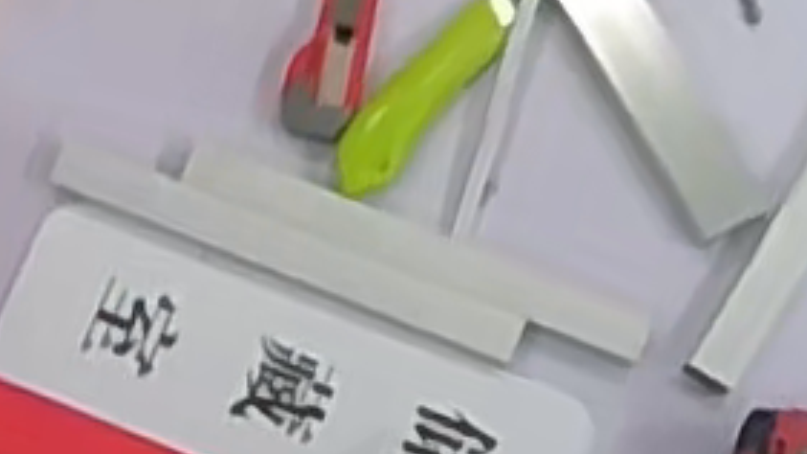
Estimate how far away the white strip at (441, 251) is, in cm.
82.3
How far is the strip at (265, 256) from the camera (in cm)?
82.3
